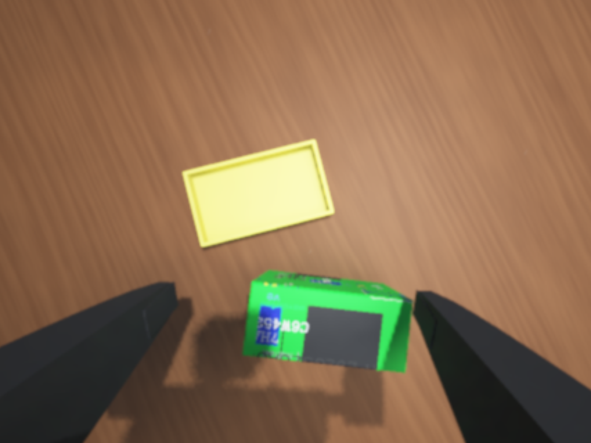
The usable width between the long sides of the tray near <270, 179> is 4 cm.
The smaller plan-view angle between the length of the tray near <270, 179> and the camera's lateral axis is 14 degrees.
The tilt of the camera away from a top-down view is 5 degrees.
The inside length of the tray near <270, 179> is 8 cm.
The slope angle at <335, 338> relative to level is 0 degrees.
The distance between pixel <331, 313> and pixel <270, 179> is 10 cm.
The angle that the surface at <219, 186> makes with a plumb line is 90 degrees.
